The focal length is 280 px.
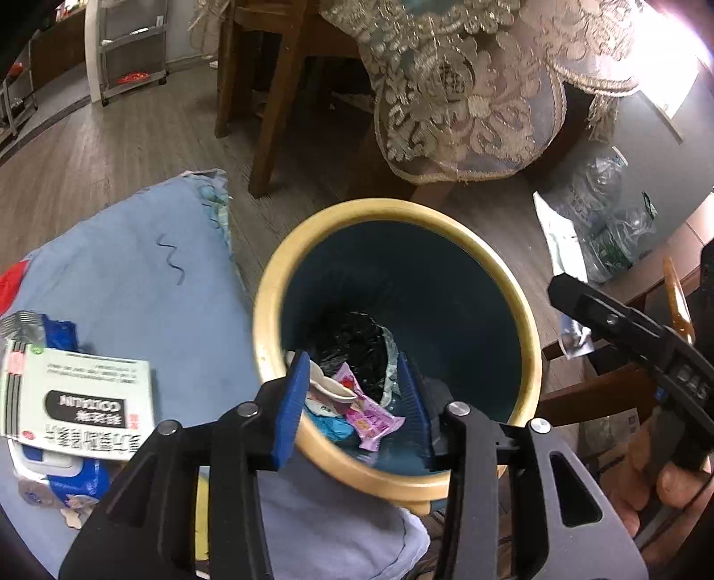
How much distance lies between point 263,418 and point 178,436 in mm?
28

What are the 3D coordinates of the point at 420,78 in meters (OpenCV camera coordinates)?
(0.058, -0.188, 0.182)

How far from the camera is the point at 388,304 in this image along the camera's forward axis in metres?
0.369

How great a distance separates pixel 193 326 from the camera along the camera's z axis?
0.580ft

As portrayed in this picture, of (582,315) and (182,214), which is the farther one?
(182,214)

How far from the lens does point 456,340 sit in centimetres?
32.5

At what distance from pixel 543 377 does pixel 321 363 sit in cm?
57.1

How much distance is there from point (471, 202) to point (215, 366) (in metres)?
0.844

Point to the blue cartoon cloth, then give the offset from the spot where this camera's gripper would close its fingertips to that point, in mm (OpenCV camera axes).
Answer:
(147, 285), offset (-167, -40, 46)

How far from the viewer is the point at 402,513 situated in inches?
6.19

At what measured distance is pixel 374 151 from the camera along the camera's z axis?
11.40 inches

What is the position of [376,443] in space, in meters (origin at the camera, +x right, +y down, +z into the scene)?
(0.029, 0.189, 0.307)

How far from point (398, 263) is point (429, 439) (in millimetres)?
253

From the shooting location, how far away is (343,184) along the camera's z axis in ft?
2.136

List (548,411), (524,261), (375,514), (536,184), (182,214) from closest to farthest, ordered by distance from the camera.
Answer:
(375,514) → (182,214) → (548,411) → (524,261) → (536,184)

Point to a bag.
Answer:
(611, 223)

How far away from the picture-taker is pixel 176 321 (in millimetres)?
174

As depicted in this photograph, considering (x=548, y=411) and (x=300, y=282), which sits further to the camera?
(x=548, y=411)

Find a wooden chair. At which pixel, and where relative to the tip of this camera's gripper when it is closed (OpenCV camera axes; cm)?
(276, 89), offset (-12.9, -37.7, 22.5)

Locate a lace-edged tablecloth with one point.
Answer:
(468, 89)

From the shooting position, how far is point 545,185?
97.9 cm
